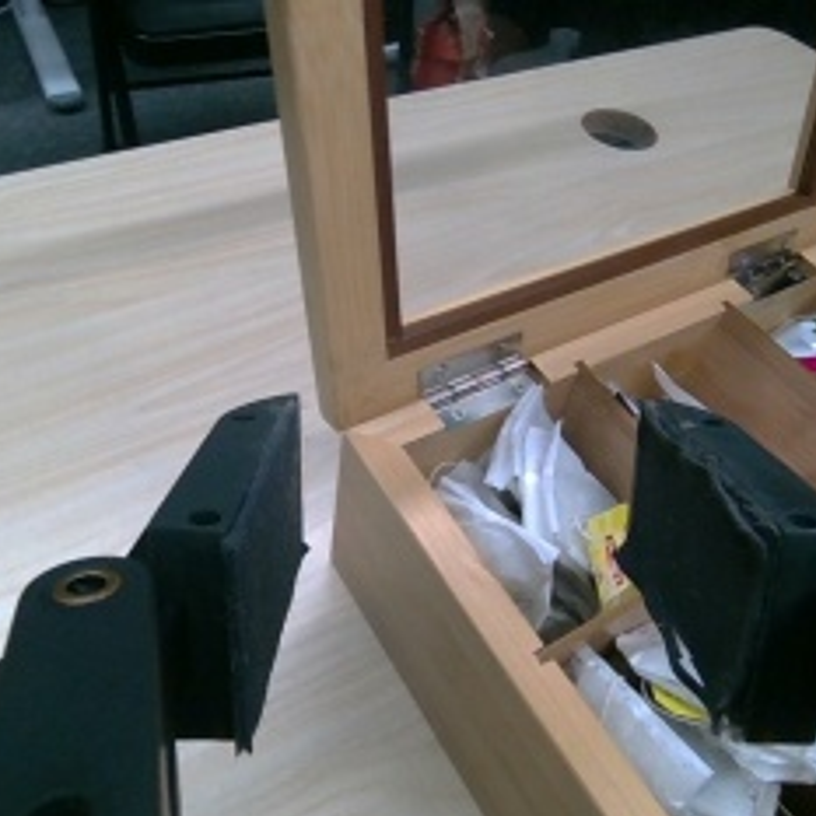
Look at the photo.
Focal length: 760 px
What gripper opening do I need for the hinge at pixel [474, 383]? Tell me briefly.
About 1.8cm across.
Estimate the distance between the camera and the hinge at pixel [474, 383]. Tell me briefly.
Roughly 23.0cm from the viewpoint.
